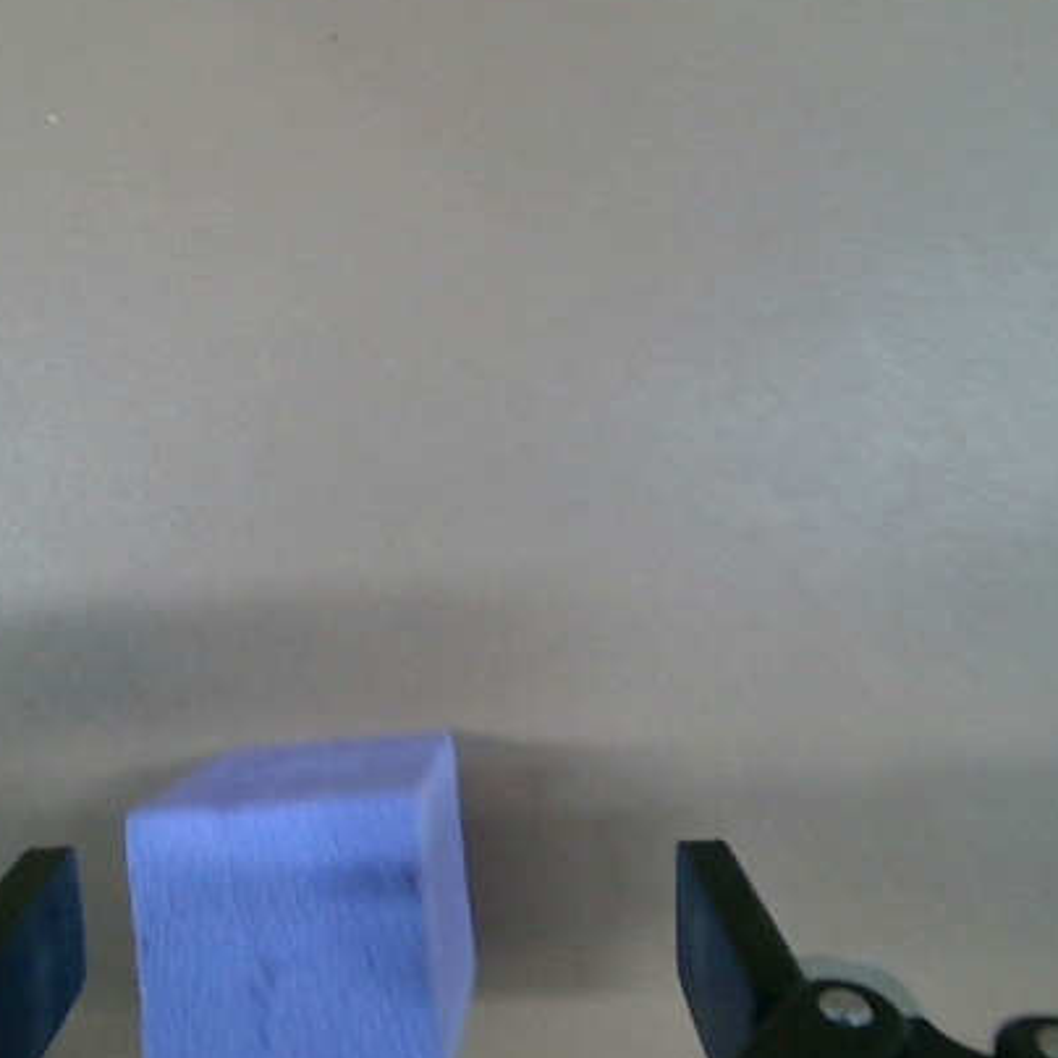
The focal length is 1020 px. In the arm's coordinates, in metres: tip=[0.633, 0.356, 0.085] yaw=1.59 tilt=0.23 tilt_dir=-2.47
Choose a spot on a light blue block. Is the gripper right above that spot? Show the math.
Light blue block: pixel (299, 870)
Where the gripper would land: (406, 821)
Offset right in the picture: about -0.020 m
Offset up in the picture: about -0.009 m
Picture right, in the arm's axes = (cos(yaw), sin(yaw)) = (cos(1.59), sin(1.59)) = (-0.019, 1.000)
Picture up, in the arm's axes = (-sin(yaw), cos(yaw)) = (-1.000, -0.019)
Move = offset right * picture right + offset up * picture up = -0.020 * (-0.019, 1.000) + (-0.009) * (-1.000, -0.019) = (0.009, -0.020) m
New position = tip + move = (0.633, 0.356) + (0.009, -0.020) = (0.642, 0.336) m
Length of the move = sqrt(0.009^2 + (-0.020)^2) = 0.022 m
Lined up (within 0.02 m)? 0.022 >= 0.02, so no
